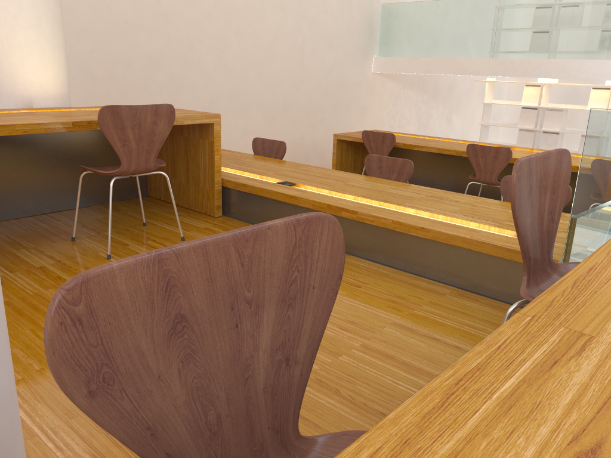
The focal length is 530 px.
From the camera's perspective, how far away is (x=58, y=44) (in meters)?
3.06

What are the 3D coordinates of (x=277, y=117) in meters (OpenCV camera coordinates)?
(-0.37, -1.44, 6.86)

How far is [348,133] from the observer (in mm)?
5603

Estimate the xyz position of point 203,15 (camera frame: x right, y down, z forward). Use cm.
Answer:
(-110, -231, 571)

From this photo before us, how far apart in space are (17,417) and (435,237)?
185 centimetres

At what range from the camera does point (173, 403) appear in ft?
1.76

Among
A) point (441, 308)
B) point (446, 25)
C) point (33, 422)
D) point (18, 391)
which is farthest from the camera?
point (446, 25)

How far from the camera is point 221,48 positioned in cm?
598

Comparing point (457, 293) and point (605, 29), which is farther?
point (605, 29)

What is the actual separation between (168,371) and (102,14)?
17.0 ft

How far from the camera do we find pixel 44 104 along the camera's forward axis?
3.04 m

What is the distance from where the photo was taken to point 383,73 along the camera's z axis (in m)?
8.37

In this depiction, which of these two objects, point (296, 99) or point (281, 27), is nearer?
point (281, 27)

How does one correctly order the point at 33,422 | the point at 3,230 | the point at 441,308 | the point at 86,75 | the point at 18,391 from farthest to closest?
the point at 86,75
the point at 3,230
the point at 441,308
the point at 18,391
the point at 33,422

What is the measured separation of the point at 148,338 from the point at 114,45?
5188 mm

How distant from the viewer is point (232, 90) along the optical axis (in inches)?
245

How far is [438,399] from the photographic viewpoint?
44cm

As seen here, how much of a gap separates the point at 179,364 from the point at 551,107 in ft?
26.8

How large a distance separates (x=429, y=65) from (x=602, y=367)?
7.56m

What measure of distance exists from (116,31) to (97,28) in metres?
0.18

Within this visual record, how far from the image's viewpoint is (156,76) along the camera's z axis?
17.9 ft

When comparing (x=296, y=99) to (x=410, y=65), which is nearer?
(x=296, y=99)

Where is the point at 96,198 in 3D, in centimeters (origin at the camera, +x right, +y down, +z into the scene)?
(-132, -19, 334)
